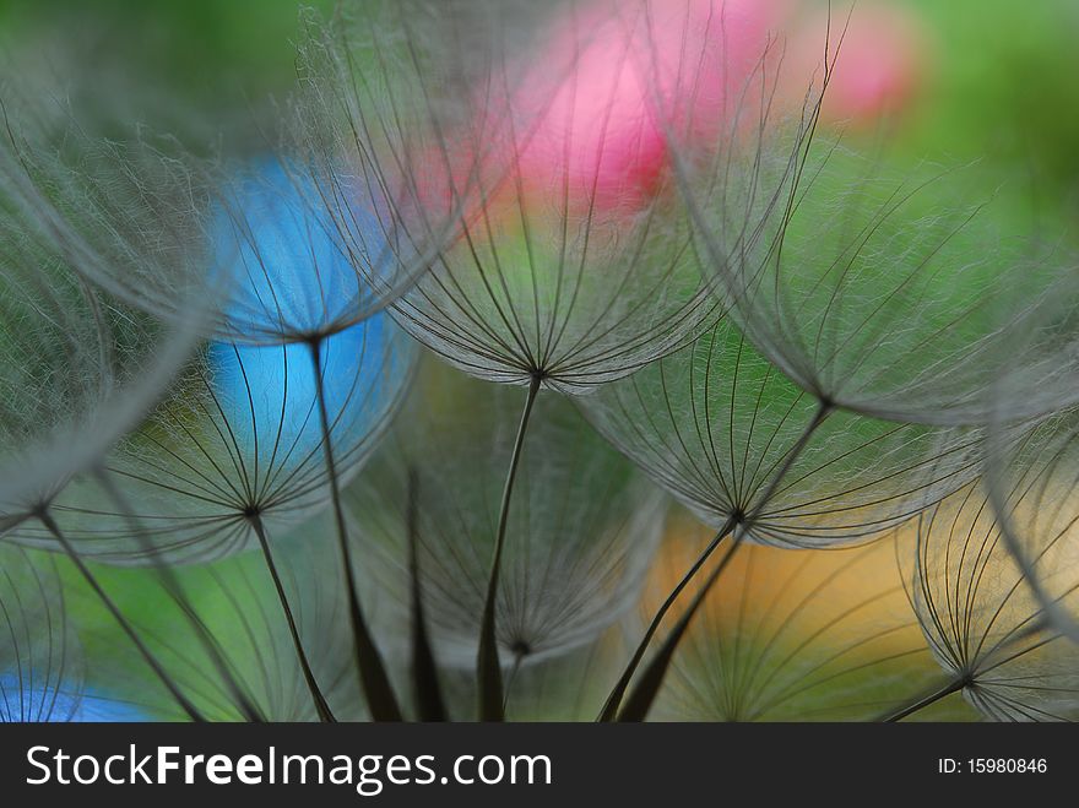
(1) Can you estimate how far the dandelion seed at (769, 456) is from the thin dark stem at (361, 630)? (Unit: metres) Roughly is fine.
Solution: 0.03 m.
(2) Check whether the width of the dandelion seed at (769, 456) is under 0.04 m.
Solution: Yes.
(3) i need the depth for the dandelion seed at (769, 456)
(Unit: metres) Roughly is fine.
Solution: 0.09 m.
